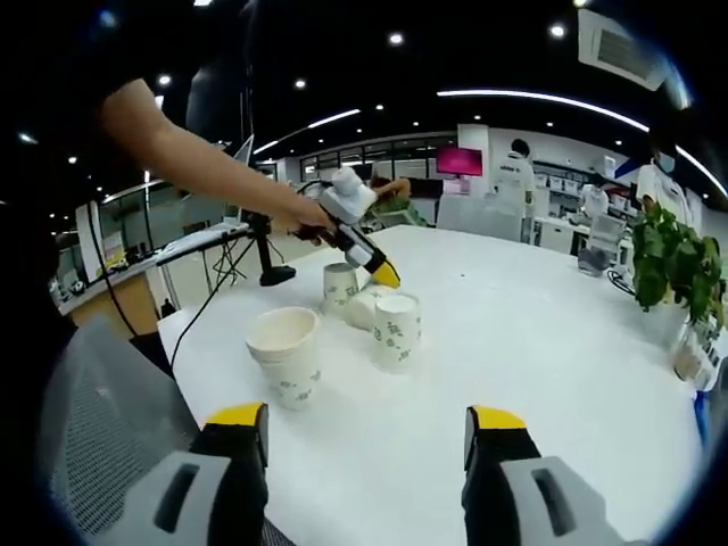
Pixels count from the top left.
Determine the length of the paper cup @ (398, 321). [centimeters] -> 9.9
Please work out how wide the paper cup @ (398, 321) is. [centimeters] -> 5.6
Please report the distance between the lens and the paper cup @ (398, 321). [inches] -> 10.4
